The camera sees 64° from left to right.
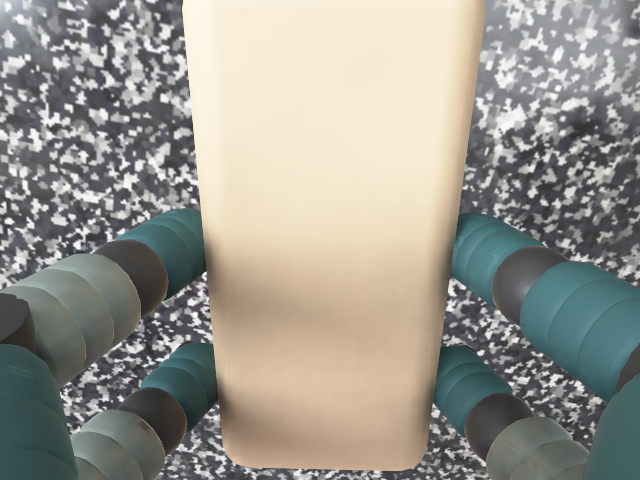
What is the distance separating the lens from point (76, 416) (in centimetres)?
39.3

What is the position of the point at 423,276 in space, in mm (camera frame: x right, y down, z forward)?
(22, 8, 107)

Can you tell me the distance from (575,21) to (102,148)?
27.2 cm

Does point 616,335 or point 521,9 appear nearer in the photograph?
point 616,335

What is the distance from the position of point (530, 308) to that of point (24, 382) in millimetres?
77

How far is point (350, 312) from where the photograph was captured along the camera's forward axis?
111mm

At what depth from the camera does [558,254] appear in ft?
0.313

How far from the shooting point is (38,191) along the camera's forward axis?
31.5cm

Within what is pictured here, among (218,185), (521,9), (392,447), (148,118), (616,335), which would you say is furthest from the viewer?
(148,118)

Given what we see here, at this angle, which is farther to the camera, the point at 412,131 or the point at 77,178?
the point at 77,178

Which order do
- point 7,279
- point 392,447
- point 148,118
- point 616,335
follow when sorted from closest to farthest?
point 616,335, point 392,447, point 148,118, point 7,279

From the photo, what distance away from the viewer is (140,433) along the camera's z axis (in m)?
0.104

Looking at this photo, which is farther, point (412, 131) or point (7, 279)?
point (7, 279)

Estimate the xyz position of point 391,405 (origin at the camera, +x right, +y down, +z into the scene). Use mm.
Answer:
(17, 39, 122)

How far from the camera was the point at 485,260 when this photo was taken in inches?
3.97

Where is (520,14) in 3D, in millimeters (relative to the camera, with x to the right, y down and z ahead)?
(105, -118, 269)

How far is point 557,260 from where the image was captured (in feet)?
0.307

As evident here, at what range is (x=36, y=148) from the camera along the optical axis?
304mm

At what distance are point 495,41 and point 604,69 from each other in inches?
2.47

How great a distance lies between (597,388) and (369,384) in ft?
0.171

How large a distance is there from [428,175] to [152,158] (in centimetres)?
24.3

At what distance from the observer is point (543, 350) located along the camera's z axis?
89 millimetres
